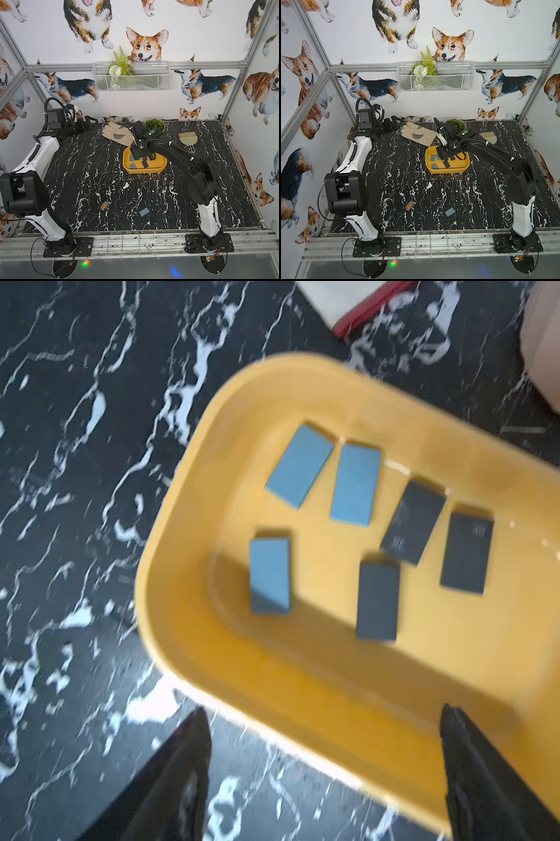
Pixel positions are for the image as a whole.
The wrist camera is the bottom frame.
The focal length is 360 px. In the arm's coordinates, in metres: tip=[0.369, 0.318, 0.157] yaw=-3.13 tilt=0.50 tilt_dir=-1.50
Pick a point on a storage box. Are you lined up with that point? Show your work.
Storage box: pixel (555, 640)
Where the gripper would land: (340, 613)
Gap right in the picture ≈ 0.134 m
Gap up in the picture ≈ -0.013 m
Picture right, in the arm's axes = (cos(yaw), sin(yaw)) = (cos(-3.13), sin(-3.13)) = (-1.000, -0.012)
Picture up, in the arm's axes = (-sin(yaw), cos(yaw)) = (0.012, -1.000)
Move = gap right × picture right + gap up × picture up = 0.134 × (-1.000, -0.012) + (-0.013) × (0.012, -1.000) = (-0.134, 0.011) m
Target = tip + move = (0.369, 0.318) + (-0.134, 0.011) = (0.235, 0.329) m
Length of the move = √((-0.134)² + 0.011²) = 0.134 m
Lined up (within 0.02 m)? 0.134 ≥ 0.02, so no
